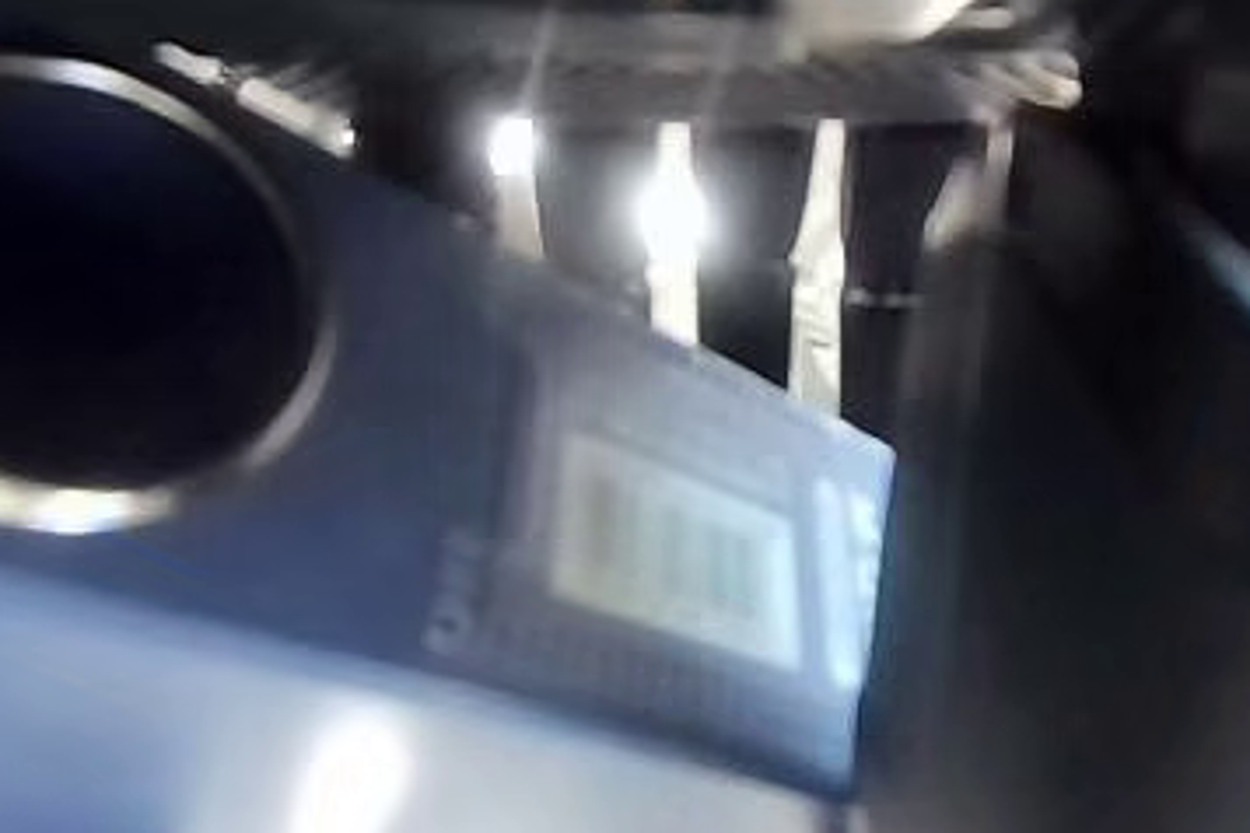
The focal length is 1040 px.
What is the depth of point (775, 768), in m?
0.082
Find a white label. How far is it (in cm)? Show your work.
Location: (656, 547)
Edge pixels: (659, 627), (703, 483)
Size in pixels = √((703 − 659)² + (627 − 483)²) = 151 px
Physical size ≈ 1.2 cm
Depth = focal length × physical size / size in pixels = 1040 × 1.2 / 151 = 8.3 cm
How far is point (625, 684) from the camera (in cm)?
7.6
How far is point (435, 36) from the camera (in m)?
0.061
